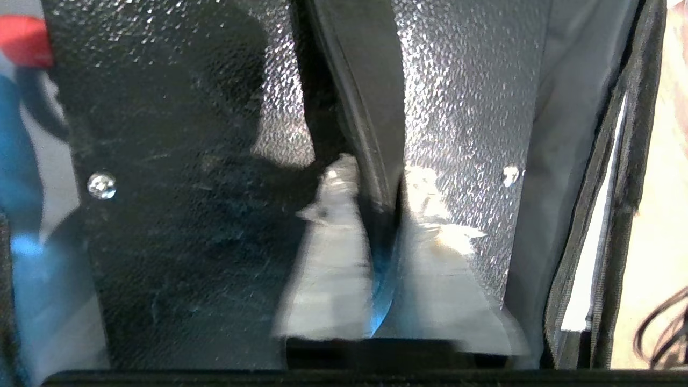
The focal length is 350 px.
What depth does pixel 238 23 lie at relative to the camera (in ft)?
0.403
